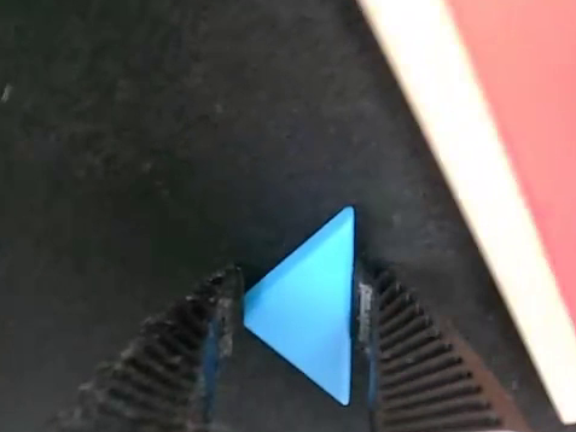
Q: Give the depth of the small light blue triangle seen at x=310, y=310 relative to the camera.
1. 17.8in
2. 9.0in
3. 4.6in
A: 3
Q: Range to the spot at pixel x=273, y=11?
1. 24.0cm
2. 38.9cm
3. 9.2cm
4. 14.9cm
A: 3
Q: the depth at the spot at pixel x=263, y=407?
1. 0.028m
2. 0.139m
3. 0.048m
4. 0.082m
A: 2
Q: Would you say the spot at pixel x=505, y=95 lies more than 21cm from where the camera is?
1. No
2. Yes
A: 1
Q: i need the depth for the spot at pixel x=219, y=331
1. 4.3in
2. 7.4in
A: 1
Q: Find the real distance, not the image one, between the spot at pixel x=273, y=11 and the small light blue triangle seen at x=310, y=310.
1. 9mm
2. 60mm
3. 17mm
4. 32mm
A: 2
